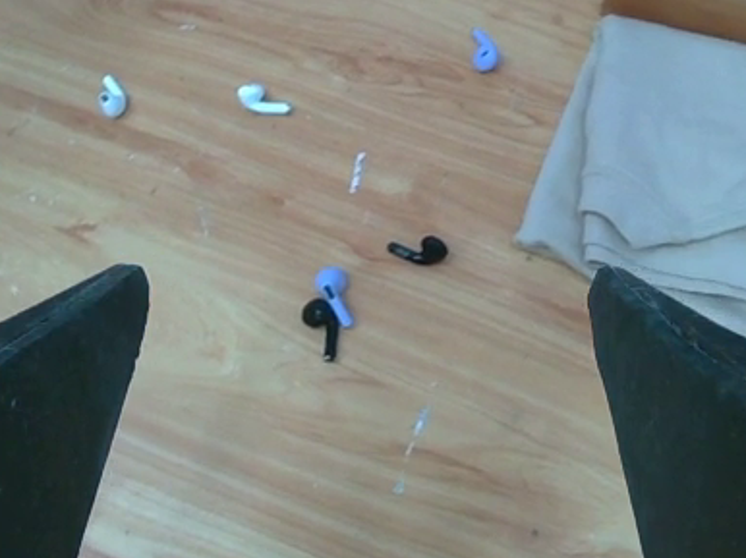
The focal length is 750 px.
the tiny white stemmed earbud at (252, 95) lateral side: left
